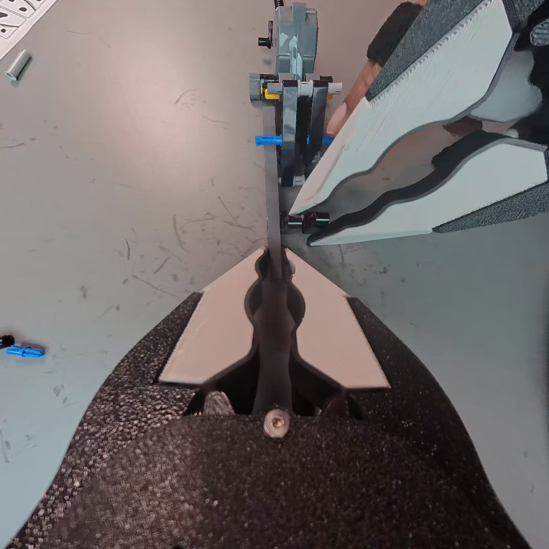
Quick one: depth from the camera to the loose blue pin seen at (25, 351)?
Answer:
129 millimetres.
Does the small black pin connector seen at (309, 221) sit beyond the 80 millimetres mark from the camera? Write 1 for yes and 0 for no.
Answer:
1
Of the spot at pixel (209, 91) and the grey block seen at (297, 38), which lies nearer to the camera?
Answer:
The grey block seen at (297, 38).
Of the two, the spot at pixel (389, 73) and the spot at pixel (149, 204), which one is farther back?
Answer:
The spot at pixel (149, 204).
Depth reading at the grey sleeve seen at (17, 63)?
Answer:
166 millimetres.
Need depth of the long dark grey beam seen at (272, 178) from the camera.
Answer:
152 millimetres.
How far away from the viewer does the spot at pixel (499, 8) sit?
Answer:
70 millimetres.
